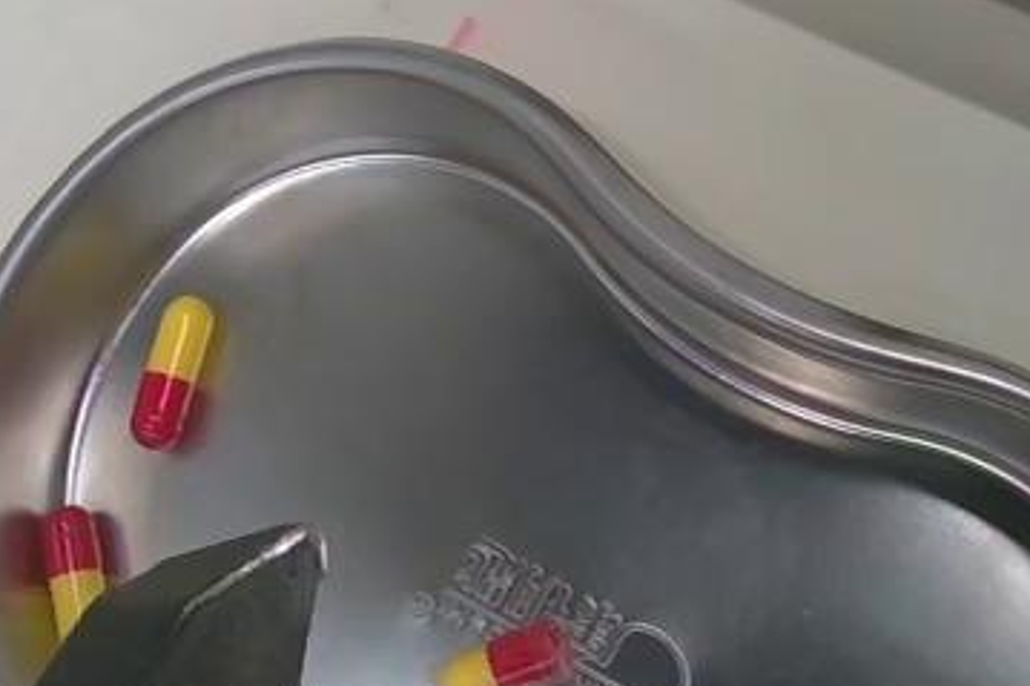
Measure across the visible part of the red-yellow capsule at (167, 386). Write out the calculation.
True size ≈ 2.3 cm
Edges: (151, 445), (193, 296)
Apparent size = √((193 - 151)² + (445 - 296)²) = 155 px
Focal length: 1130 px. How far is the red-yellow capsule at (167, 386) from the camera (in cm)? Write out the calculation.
Depth = focal length × true size / apparent size = 1130 × 2.3 / 155 = 16.8 cm
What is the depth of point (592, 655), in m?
0.155
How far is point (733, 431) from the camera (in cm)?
15.4
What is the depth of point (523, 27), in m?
0.179
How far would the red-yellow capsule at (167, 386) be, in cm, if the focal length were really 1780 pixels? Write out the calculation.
Depth = focal length × true size / apparent size = 1780 × 2.3 / 155 = 26.4 cm
